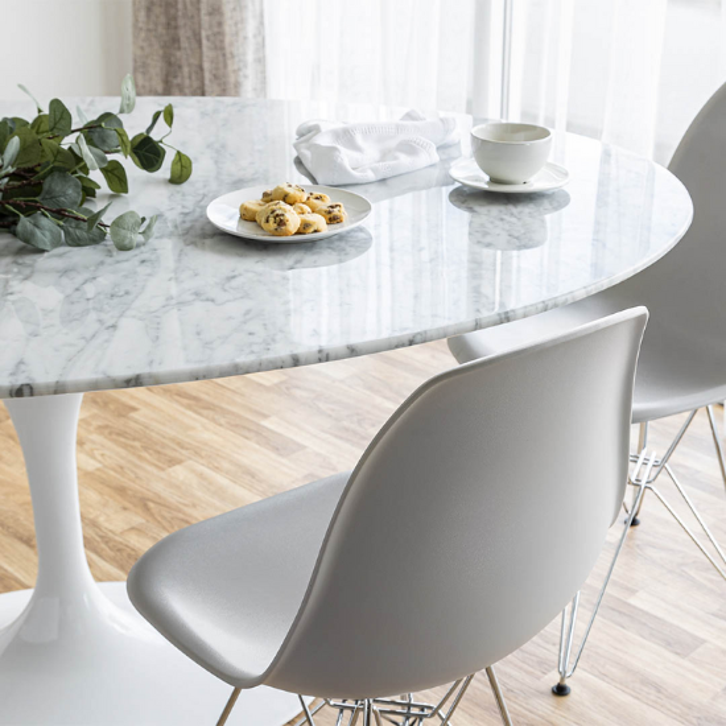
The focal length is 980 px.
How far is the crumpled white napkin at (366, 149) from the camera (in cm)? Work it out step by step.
Edge pixels: (294, 151), (458, 134)
Actual size ≈ 25.8 cm
Size in pixels = √((458 − 294)² + (151 − 134)²) = 165 px
Distance = focal length × actual size ÷ size in pixels = 980 × 25.8 ÷ 165 = 153.2 cm
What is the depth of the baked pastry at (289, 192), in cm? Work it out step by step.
Edge pixels: (272, 190), (306, 197)
Actual size ≈ 4.6 cm
Size in pixels = √((306 − 272)² + (197 − 190)²) = 35 px
Distance = focal length × actual size ÷ size in pixels = 980 × 4.6 ÷ 35 = 128.8 cm
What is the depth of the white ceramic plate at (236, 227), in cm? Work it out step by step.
Edge pixels: (206, 213), (369, 213)
Actual size ≈ 21.6 cm
Size in pixels = 369 − 206 = 163 px
Distance = focal length × actual size ÷ size in pixels = 980 × 21.6 ÷ 163 = 129.9 cm
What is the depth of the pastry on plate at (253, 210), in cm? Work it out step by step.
Edge pixels: (239, 206), (265, 206)
Actual size ≈ 3.3 cm
Size in pixels = 265 − 239 = 26 px
Distance = focal length × actual size ÷ size in pixels = 980 × 3.3 ÷ 26 = 124.4 cm
